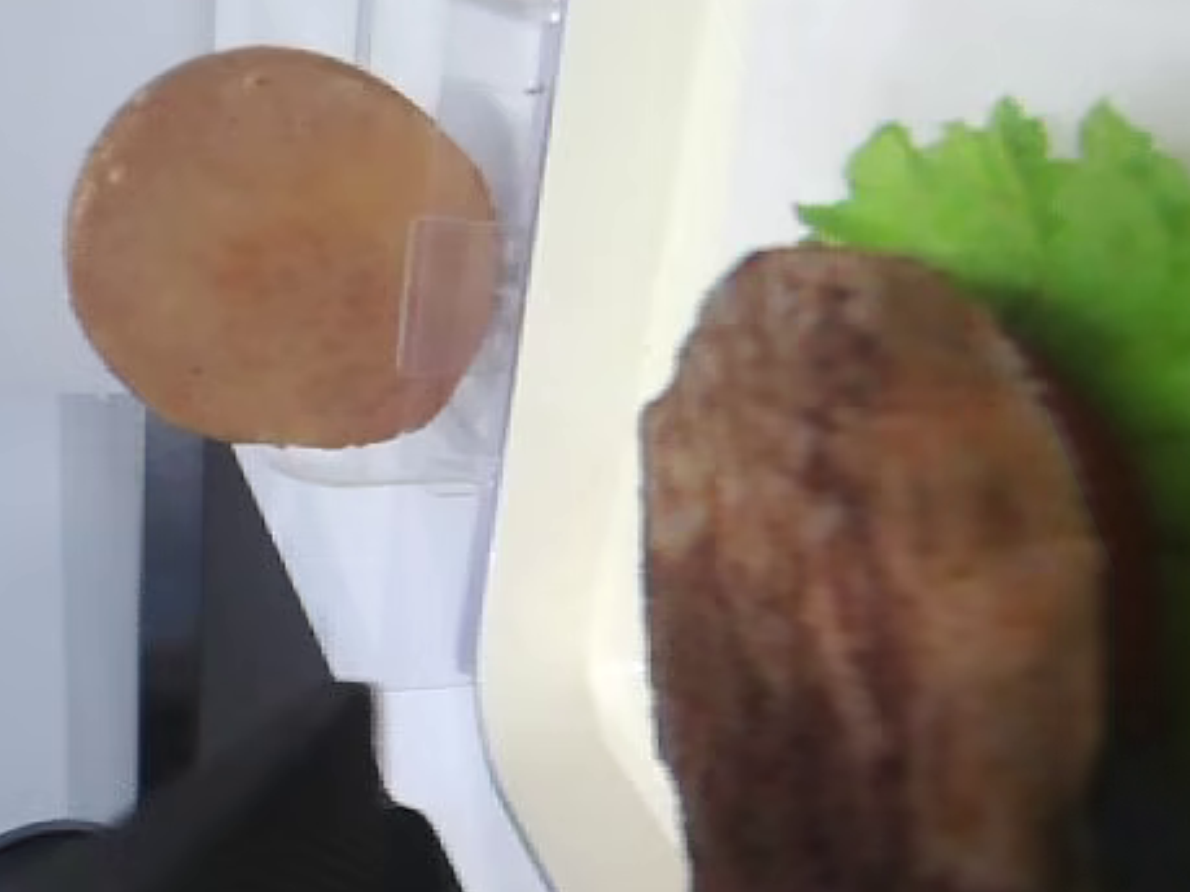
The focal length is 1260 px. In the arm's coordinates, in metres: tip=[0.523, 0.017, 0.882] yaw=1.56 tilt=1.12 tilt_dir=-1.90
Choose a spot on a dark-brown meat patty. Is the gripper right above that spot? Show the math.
Dark-brown meat patty: at (885, 691)
Going straight down, the gripper lands at: (736, 749)
Offset right in the image ≈ 0.019 m
Offset up in the image ≈ 0.009 m
Image right, in the arm's axes = (cos(yaw), sin(yaw)) = (cos(1.56), sin(1.56)) = (0.011, 1.000)
Image up, in the arm's axes = (-sin(yaw), cos(yaw)) = (-1.000, 0.011)
Move = offset right × image right + offset up × image up = 0.019 × (0.011, 1.000) + 0.009 × (-1.000, 0.011) = (-0.009, 0.019) m
New position = tip + move = (0.523, 0.017) + (-0.009, 0.019) = (0.514, 0.036) m
Length of the move = √((-0.009)² + 0.019²) = 0.021 m
Lined up (within 0.02 m)? 0.021 ≥ 0.02, so no
